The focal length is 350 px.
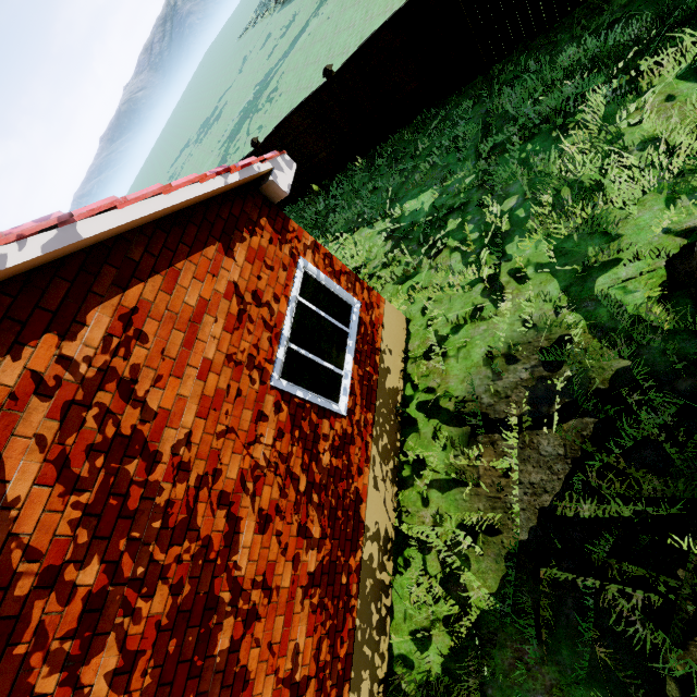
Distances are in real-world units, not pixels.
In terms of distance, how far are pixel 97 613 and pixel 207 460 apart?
1.33 metres

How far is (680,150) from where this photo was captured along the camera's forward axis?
4875 mm

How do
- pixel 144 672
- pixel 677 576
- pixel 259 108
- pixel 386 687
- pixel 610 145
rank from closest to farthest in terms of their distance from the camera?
pixel 144 672, pixel 677 576, pixel 386 687, pixel 610 145, pixel 259 108

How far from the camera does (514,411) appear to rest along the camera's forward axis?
16.6 feet

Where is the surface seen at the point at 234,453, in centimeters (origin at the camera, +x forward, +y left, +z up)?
(374, 122, -113)

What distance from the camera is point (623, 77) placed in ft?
20.2

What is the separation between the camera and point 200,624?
3164mm

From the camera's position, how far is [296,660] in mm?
3811

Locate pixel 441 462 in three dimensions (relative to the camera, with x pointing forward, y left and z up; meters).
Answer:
(5.48, -1.47, -1.79)

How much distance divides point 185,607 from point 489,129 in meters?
9.88

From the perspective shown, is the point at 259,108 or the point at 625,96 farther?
the point at 259,108

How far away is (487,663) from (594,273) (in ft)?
17.3

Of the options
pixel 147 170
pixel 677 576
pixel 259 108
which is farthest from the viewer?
pixel 147 170

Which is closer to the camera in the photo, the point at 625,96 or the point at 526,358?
the point at 526,358

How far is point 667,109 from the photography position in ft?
17.8

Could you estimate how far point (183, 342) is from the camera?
3559 mm

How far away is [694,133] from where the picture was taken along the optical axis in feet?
16.5

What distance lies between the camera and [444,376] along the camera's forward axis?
19.9 ft

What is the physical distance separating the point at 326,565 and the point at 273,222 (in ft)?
15.0

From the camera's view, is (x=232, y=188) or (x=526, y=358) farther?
(x=526, y=358)

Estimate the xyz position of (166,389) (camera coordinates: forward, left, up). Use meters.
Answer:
(3.34, 1.75, -0.39)

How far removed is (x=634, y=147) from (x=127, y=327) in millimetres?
7550

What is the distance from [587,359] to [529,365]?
72 cm
